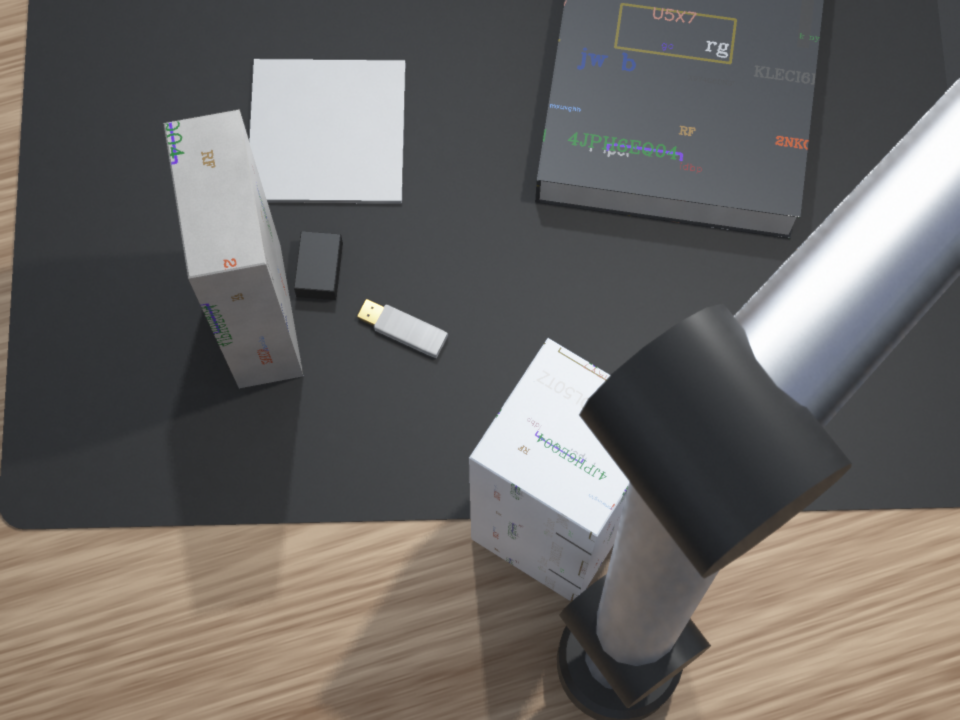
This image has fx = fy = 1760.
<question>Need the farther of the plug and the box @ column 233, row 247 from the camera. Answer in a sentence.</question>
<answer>Ranking the plug and the box @ column 233, row 247 by depth, the farther comes out as the plug.</answer>
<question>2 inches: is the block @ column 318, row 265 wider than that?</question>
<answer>no</answer>
